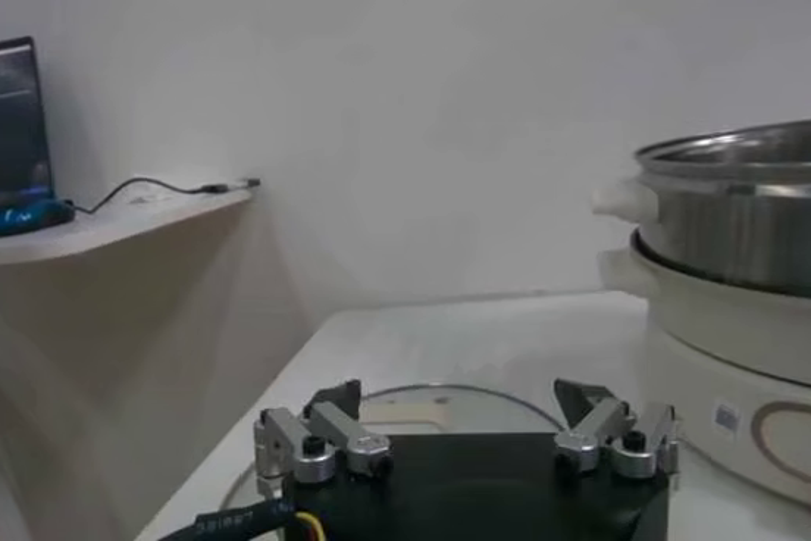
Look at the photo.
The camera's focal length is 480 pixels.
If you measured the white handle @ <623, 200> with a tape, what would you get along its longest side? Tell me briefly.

Based on the photo, the length of the white handle @ <623, 200> is estimated at 4.7 cm.

